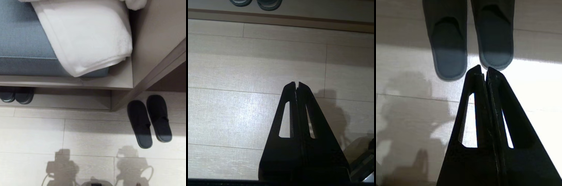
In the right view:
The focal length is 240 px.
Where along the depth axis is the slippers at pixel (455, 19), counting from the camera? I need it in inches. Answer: about 21.8 inches
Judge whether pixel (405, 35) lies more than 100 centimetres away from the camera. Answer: no
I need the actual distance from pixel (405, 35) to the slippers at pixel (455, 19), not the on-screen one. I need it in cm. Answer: about 13.6 centimetres
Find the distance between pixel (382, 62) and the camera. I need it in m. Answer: about 0.588 metres
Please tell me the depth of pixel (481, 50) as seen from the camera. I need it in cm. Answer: about 58.0 centimetres
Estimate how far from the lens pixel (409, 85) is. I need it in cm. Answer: about 58.7 centimetres
